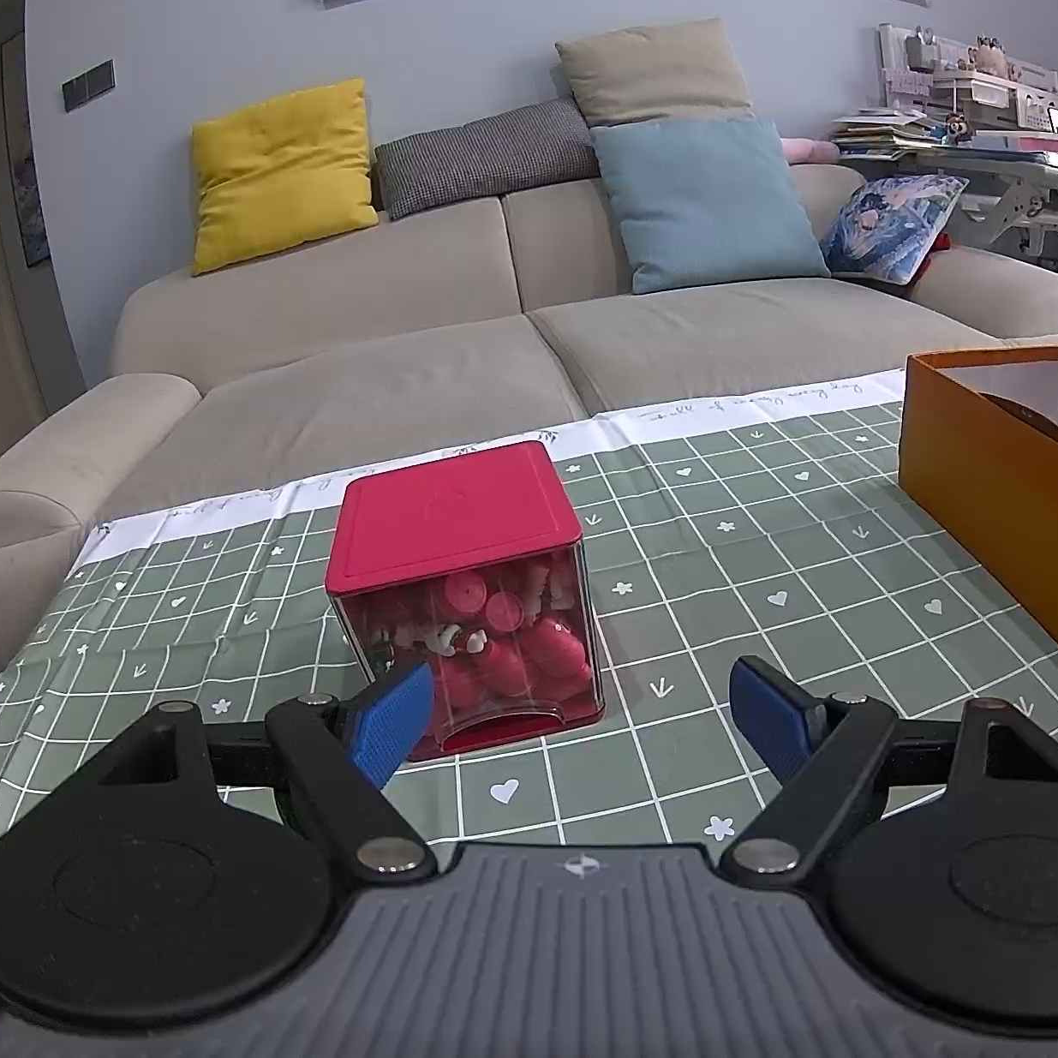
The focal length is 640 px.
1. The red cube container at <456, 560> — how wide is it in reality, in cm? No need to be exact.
Approximately 11 cm.
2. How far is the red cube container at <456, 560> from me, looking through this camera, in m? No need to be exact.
Approximately 0.27 m.
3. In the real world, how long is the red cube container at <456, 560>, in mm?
Approximately 162 mm.
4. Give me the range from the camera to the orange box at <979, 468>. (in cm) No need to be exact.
Approximately 38 cm.
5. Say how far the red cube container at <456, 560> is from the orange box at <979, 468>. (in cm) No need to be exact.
Approximately 35 cm.
